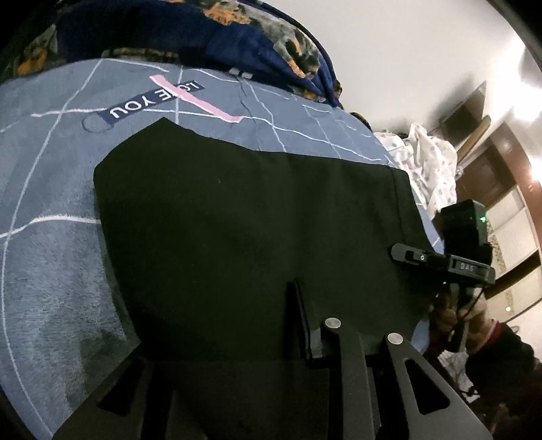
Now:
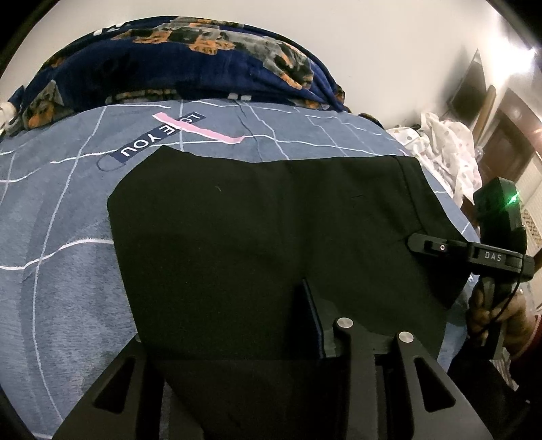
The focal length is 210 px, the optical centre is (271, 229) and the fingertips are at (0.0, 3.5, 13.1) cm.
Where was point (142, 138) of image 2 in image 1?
[135, 99]
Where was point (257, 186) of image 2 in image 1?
[259, 173]
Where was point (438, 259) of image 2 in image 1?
[418, 267]
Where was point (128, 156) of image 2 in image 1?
[117, 118]
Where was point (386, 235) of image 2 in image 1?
[372, 243]
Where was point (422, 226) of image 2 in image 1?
[404, 237]
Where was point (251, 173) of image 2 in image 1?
[253, 162]
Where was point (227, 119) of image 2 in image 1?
[226, 94]
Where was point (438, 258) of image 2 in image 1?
[417, 266]
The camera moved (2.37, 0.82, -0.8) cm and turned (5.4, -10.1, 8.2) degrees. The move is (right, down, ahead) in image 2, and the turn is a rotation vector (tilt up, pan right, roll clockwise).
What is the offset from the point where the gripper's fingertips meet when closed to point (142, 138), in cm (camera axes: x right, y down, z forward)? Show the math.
Match in image 1: (135, 99)
Lens distortion: too large to triangulate
Depth ≈ 18.9 cm
Right of the camera ≈ -14.7 cm
Down from the camera ≈ -10.4 cm
From the fingertips = (right, down, depth) − fingertips = (-14.7, -10.4, 18.9) − (0.0, 3.5, 13.1) = (-14.7, -13.9, 5.8) cm
Between the fingers? no
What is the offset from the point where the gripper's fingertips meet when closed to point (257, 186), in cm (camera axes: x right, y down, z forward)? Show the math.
Match in image 1: (259, 173)
Lens distortion: small
With the camera's turn undone = (259, 173) rotated by (-5.4, 10.1, -8.2) degrees = (290, 193)
Disparity in x = 290 − 257 = 33 px
Pixels from centre = 290 − 271 = 19 px
Depth = (focal length × move right − pixels from centre × move ahead) / disparity = (210 × 2.37 − 19 × (-0.8)) / 33 = (497.7 − (-15.2)) / 33 = 512.9 / 33 = 15.5 cm
Right of the camera = (x − centre x) × depth / focal length = (257 − 271) × 15.5 / 210 = -1.0 cm
Down from the camera = (y − centre y) × depth / focal length = (186 − 229) × 15.5 / 210 = -3.2 cm
From the fingertips = (right, down, depth) − fingertips = (-1.0, -3.2, 15.5) − (0.0, 3.5, 13.1) = (-1.0, -6.7, 2.4) cm
Between the fingers? no
